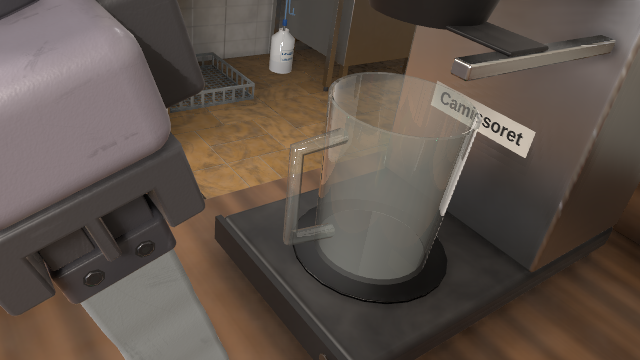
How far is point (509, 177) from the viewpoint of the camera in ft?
1.518

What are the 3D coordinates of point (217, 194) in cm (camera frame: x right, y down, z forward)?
(-40.4, 5.7, 208.3)

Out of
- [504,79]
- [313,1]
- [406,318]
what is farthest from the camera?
[313,1]

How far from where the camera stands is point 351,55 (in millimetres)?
2999

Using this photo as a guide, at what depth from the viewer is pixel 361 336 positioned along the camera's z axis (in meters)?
0.385

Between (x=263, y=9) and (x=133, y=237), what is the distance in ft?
11.026

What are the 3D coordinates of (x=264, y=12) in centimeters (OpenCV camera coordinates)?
(-34.8, -104.9, 330.8)

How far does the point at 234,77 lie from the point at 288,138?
748mm

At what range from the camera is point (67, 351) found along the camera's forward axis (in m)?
0.388

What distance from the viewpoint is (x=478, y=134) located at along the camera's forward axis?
47.8 cm

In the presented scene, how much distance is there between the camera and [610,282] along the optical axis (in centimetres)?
54.1

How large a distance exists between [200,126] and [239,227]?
213.7 cm

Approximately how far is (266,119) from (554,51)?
240.7 centimetres

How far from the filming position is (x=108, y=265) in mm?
124

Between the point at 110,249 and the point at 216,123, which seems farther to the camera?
the point at 216,123

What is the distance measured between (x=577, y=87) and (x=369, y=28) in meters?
2.698

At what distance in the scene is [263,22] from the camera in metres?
3.341

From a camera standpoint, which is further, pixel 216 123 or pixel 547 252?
pixel 216 123

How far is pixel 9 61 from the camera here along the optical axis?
0.090 meters

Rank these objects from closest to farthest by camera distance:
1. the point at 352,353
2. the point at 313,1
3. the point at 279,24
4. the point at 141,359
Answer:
the point at 141,359, the point at 352,353, the point at 313,1, the point at 279,24

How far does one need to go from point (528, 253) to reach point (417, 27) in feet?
0.764

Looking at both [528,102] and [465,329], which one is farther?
[465,329]

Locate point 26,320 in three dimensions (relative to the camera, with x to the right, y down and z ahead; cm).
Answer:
(-22.5, 10.8, 40.5)
